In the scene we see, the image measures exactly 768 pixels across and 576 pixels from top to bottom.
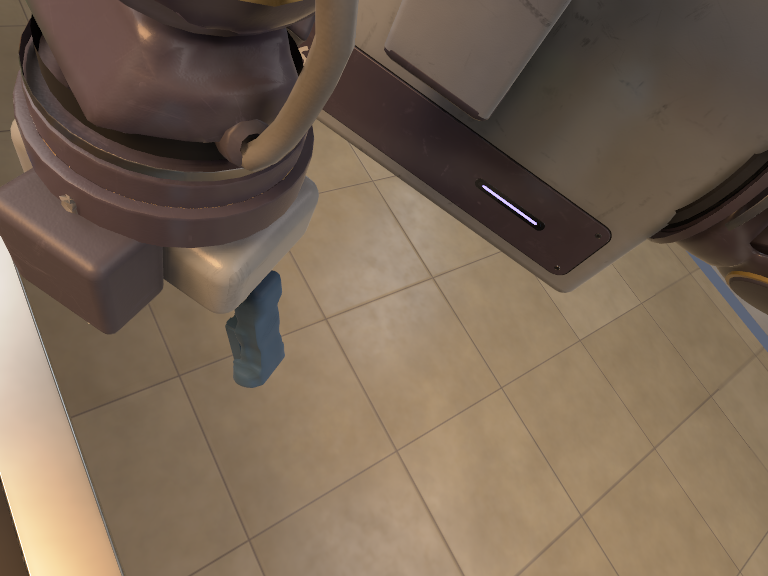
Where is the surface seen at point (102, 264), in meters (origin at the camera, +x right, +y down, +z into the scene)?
(-0.063, -0.005, 0.110)

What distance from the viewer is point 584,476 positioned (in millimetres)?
1594

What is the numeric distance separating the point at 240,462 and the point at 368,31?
1.19 meters

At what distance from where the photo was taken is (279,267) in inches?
61.29

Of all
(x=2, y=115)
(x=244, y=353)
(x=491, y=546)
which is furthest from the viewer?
(x=2, y=115)

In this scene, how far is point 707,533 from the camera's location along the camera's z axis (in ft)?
5.45

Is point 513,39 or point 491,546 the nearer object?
point 513,39

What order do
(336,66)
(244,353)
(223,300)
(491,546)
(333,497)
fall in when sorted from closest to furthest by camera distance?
(336,66)
(223,300)
(244,353)
(333,497)
(491,546)

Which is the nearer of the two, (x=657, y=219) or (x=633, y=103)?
(x=633, y=103)

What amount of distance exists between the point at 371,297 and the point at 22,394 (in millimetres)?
1282

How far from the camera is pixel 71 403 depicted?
1.18 meters

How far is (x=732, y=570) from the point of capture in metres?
1.63

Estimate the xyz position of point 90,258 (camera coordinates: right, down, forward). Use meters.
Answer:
(-0.065, -0.007, 0.109)

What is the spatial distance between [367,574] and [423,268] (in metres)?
0.97

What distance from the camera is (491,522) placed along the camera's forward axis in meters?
1.41

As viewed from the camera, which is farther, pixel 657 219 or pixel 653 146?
pixel 657 219

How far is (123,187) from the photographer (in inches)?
4.11

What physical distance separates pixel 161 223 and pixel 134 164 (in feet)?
0.05

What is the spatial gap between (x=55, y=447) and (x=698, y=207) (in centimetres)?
44.7

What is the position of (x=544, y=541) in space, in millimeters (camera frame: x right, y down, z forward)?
(473, 747, 1439)

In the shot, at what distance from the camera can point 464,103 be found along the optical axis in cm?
22.8

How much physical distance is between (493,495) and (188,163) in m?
1.53

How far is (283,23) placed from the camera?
0.08 metres
